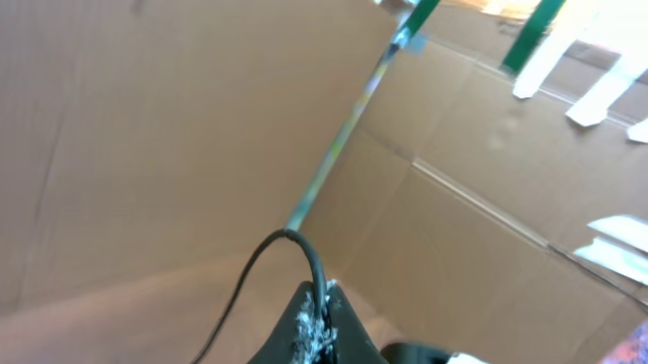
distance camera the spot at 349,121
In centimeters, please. ~99.1 centimeters
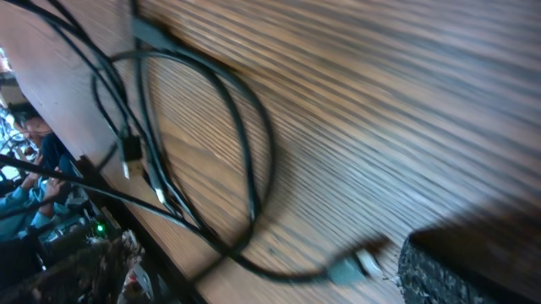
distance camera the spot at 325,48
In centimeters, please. ~8.9 centimeters
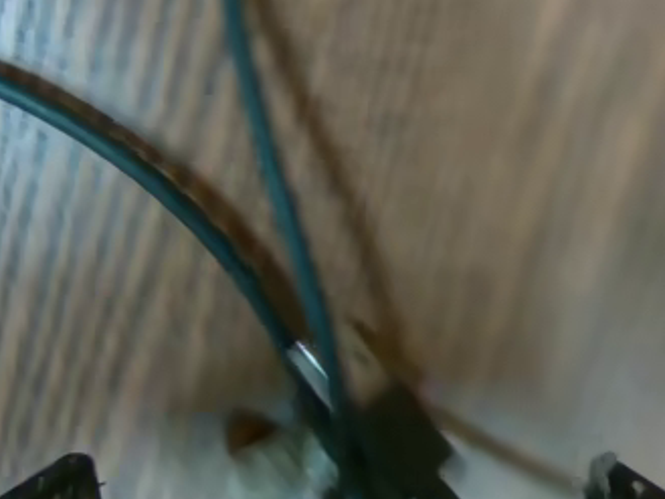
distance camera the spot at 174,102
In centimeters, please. ~10.1 centimeters
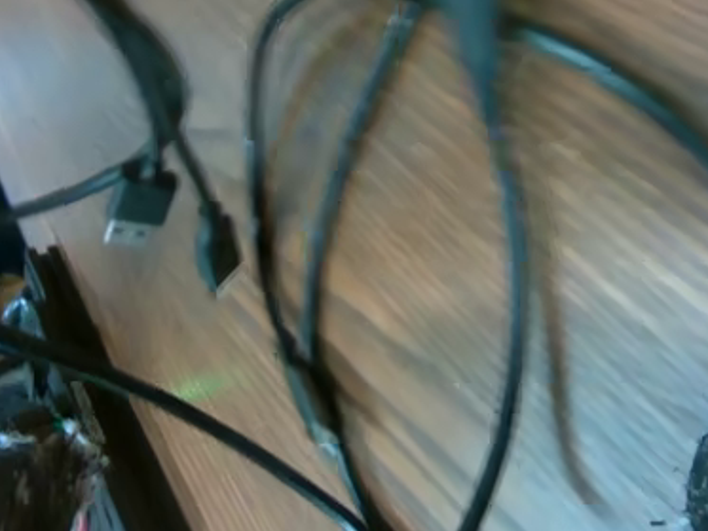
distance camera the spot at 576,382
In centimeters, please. ~12.7 centimeters
